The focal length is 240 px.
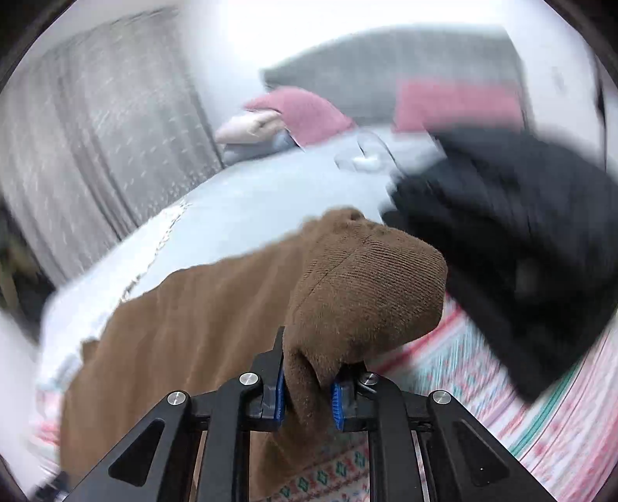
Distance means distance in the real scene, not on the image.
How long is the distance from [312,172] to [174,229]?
55.2cm

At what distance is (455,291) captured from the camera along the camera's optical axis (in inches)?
9.08

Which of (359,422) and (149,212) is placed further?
(149,212)

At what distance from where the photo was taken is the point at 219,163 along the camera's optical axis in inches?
93.68

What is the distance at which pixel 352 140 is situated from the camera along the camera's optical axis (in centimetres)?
110.7

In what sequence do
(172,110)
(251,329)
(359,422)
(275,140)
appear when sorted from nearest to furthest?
1. (359,422)
2. (251,329)
3. (275,140)
4. (172,110)

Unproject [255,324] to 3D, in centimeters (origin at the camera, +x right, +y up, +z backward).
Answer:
(-5.2, -7.1, -22.1)

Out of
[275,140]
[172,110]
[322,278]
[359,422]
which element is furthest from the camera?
[172,110]

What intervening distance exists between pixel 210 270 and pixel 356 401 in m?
0.304

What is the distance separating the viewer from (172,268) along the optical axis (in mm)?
538

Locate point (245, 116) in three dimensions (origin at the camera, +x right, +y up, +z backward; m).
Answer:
(-0.398, 0.857, -1.306)

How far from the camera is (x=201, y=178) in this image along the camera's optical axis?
225.0 cm

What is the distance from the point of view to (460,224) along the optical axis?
0.204m

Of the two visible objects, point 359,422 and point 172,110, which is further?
point 172,110

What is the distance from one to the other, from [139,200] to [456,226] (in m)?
2.333

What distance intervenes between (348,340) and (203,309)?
0.233 meters

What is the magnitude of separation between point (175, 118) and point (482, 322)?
8.733ft

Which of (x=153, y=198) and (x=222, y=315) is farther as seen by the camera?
(x=153, y=198)

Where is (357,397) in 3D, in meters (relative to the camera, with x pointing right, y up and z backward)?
(0.016, -0.049, -0.068)

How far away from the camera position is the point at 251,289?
10.58 inches

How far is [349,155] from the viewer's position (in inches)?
34.25

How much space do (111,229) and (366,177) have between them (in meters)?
2.090

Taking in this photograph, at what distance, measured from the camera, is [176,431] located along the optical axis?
0.044 m
